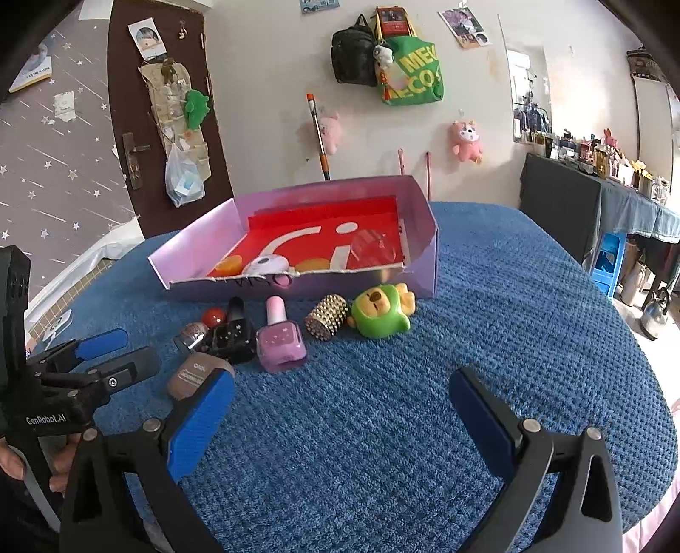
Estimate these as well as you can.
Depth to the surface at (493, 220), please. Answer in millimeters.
~360 millimeters
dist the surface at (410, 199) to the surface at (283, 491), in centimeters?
~38.2 centimeters
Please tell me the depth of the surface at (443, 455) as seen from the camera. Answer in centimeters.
~11.6 centimeters
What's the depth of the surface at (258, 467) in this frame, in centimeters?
~12.5 centimeters
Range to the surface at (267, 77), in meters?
~1.040 meters
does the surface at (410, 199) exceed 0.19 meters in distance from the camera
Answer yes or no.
Yes
